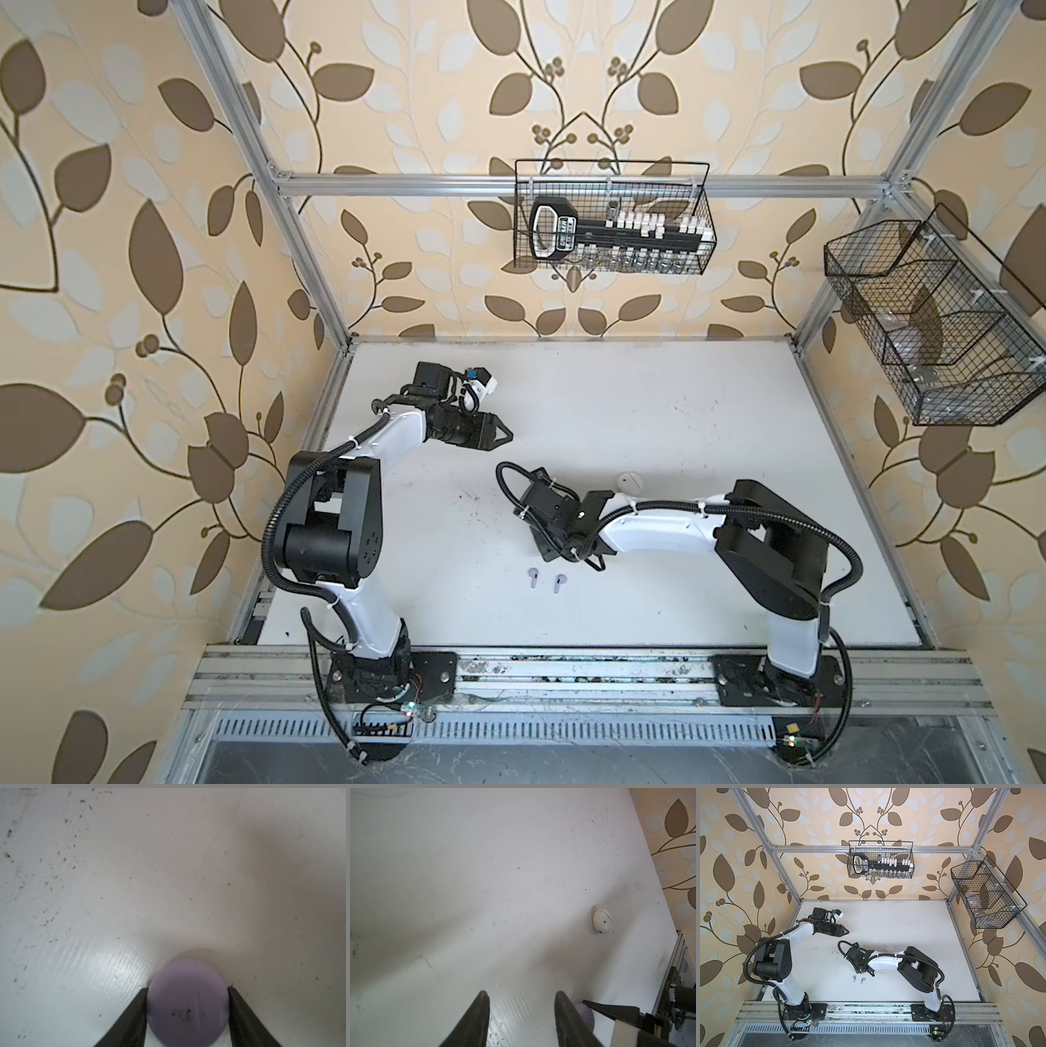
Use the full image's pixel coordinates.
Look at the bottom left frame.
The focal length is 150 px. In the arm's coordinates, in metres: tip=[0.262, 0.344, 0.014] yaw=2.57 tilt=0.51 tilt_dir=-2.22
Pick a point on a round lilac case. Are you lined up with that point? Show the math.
Round lilac case: pixel (187, 1003)
Where the gripper would land: (186, 996)
Error right in the image ≈ 0.000 m
Error up in the image ≈ 0.004 m
Image right, in the arm's axes = (cos(yaw), sin(yaw)) = (cos(2.57), sin(2.57)) = (-0.841, 0.541)
Image up, in the arm's axes = (-sin(yaw), cos(yaw)) = (-0.541, -0.841)
Move = error right × image right + error up × image up = 0.000 × (-0.841, 0.541) + 0.004 × (-0.541, -0.841) = (-0.002, -0.003) m
New position = tip + move = (0.262, 0.344) + (-0.002, -0.003) = (0.260, 0.341) m
Distance to move = √((-0.002)² + (-0.003)²) = 0.004 m
Lined up (within 0.02 m)? 0.004 < 0.02, so yes
